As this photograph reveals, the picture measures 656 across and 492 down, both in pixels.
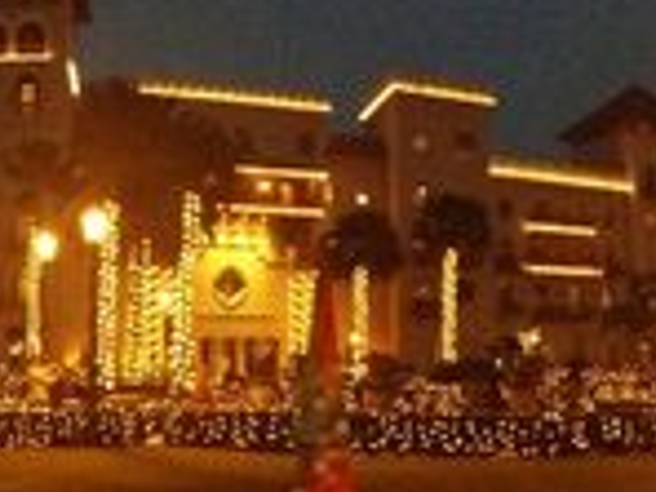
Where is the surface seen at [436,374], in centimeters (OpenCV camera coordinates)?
(309, 367, 5758)

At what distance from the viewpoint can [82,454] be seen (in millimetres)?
34728

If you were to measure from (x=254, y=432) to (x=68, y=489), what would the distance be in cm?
1061

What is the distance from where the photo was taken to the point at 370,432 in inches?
1347

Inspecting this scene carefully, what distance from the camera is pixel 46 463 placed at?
3200 centimetres

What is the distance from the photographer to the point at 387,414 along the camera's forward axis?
34.3 meters

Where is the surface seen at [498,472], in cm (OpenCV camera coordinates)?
(242, 324, 2868)

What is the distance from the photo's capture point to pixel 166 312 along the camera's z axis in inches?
3191

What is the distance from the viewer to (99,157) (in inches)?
2884

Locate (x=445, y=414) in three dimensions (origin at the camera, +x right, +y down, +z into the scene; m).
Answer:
(1.97, 2.84, 33.97)

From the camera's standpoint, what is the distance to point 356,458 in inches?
1314

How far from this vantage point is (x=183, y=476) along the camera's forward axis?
28106 mm

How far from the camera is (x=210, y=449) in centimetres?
3570
